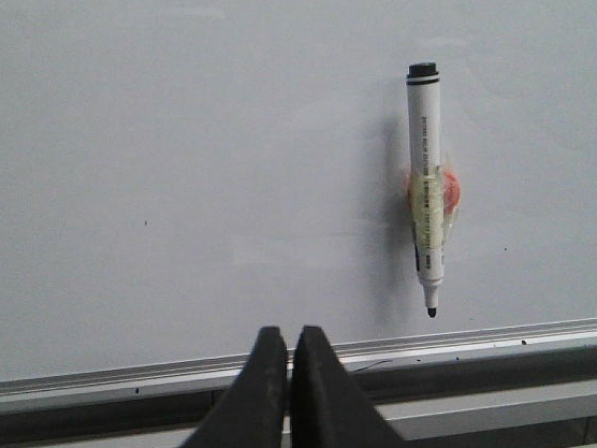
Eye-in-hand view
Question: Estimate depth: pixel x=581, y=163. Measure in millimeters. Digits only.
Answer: 304

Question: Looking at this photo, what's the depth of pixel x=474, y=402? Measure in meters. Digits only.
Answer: 0.354

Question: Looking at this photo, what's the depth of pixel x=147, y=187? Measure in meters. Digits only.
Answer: 0.268

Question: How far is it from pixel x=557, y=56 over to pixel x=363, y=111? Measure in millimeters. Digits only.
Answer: 107

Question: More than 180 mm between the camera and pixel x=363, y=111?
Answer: Yes.

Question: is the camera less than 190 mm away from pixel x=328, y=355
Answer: Yes.

